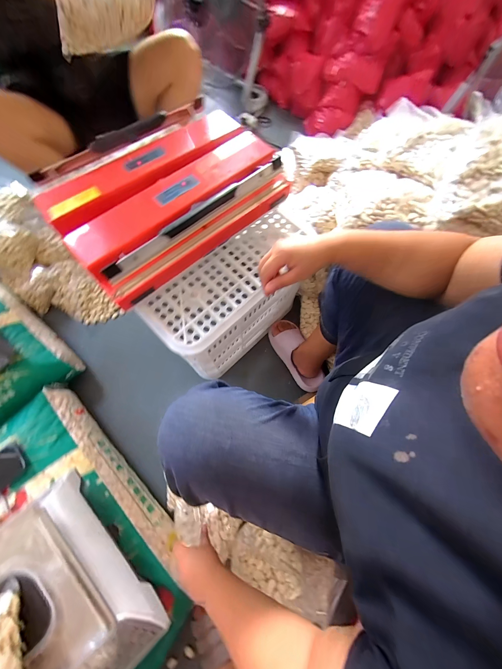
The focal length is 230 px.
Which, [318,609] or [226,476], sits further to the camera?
[318,609]

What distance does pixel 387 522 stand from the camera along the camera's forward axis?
0.159 metres

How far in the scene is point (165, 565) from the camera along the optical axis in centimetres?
50.9

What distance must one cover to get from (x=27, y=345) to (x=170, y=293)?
500mm

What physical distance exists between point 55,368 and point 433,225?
98.7cm

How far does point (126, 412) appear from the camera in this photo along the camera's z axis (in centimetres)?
66.3

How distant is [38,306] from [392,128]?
1.184m

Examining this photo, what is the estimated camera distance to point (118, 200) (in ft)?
1.493

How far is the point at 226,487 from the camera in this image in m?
0.279

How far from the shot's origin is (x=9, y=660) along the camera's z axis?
343mm

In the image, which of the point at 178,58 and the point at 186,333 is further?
the point at 178,58

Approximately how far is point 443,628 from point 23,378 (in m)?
0.863

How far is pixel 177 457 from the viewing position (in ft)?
0.886

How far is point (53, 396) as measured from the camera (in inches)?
24.17

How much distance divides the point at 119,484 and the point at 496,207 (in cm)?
97.3

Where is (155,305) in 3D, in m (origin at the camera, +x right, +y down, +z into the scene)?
(-0.192, -0.059, 0.471)

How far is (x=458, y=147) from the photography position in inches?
19.87

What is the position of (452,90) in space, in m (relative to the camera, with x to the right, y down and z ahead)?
(0.990, -1.199, 1.149)

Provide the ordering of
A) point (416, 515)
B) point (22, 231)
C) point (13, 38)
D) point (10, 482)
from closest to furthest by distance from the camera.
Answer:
point (416, 515) < point (10, 482) < point (13, 38) < point (22, 231)

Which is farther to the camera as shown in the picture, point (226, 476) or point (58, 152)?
point (58, 152)

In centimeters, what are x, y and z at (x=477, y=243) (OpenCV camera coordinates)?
(30.0, -12.1, 31.1)

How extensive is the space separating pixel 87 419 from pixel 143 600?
41.2cm

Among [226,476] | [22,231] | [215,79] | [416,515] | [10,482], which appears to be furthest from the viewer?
[215,79]
